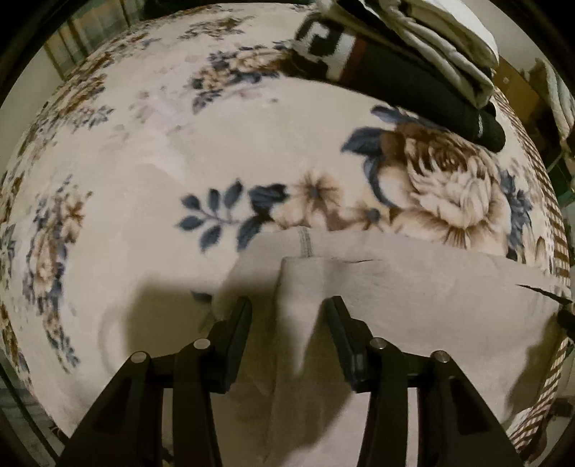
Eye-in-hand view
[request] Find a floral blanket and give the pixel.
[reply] 179,143
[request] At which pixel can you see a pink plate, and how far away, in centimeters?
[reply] I'd need a view that shows the pink plate, and this one doesn't.
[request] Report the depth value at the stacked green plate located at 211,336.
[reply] This photo doesn't show any stacked green plate.
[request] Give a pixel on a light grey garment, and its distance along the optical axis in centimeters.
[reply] 413,283, 13.2 cm
